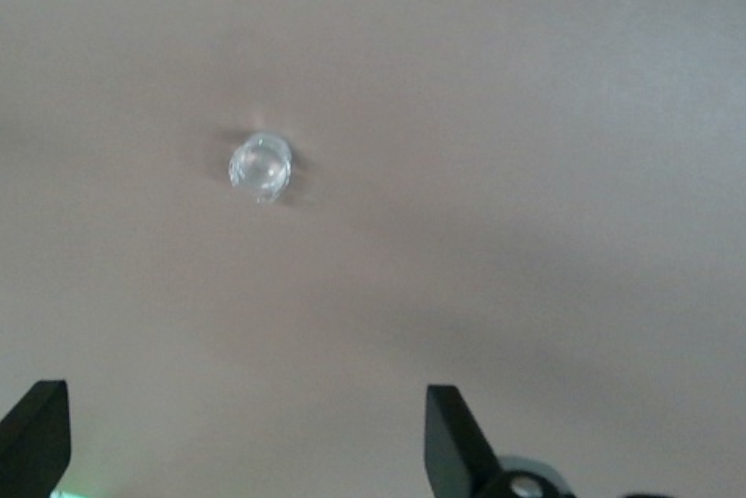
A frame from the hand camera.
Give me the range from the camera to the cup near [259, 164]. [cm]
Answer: Approximately 50.4 cm
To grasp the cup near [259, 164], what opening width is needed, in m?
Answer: Approximately 0.051 m
